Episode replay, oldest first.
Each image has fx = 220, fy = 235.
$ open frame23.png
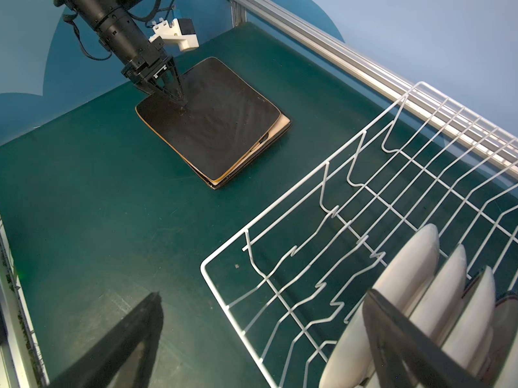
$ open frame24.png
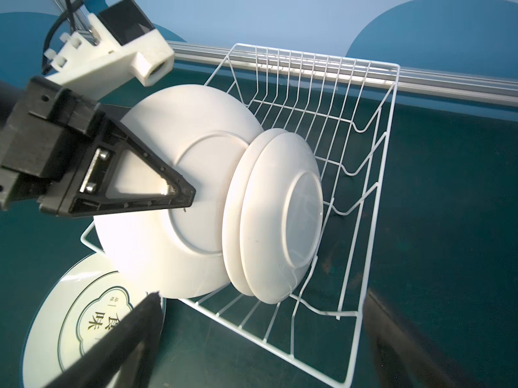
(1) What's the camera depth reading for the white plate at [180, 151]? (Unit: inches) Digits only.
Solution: 6.9
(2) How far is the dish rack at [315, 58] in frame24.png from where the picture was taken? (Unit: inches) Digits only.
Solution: 16.8
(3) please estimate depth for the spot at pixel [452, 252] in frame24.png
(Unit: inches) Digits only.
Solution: 13.3
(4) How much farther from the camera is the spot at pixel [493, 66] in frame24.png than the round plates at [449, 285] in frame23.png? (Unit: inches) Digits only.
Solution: 8.3
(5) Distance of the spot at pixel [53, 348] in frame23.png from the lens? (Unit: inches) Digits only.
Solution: 12.3
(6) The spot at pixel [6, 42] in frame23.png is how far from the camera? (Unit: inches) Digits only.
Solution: 15.3
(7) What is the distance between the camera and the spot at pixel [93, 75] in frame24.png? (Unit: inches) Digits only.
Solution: 5.5
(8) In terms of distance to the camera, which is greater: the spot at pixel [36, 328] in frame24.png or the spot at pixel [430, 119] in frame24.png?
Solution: spot at pixel [430, 119] in frame24.png
